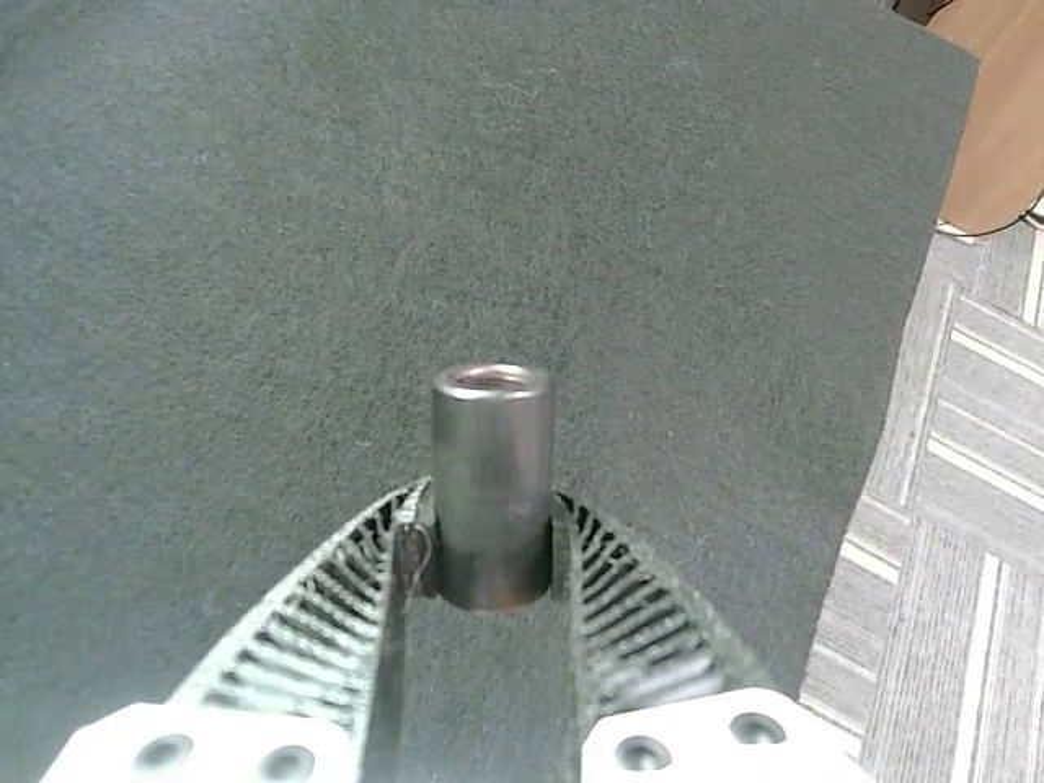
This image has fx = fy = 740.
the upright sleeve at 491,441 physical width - 2.0 centimeters
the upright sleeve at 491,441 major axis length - 4.0 centimeters
